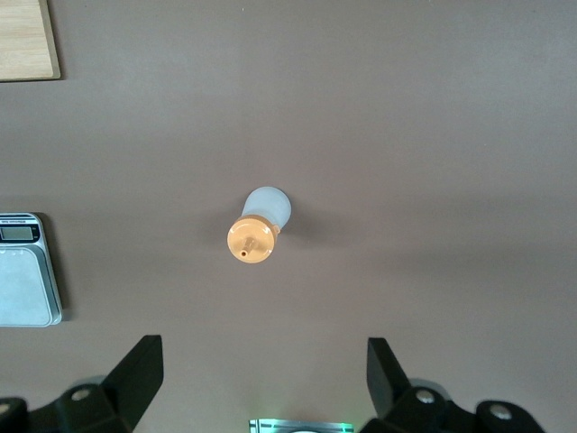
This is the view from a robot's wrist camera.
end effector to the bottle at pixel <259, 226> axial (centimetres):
22.3
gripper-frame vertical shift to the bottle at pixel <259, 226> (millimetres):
24 up
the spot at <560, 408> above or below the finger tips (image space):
below
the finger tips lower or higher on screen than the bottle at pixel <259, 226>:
lower
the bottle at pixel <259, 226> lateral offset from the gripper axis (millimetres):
21 left
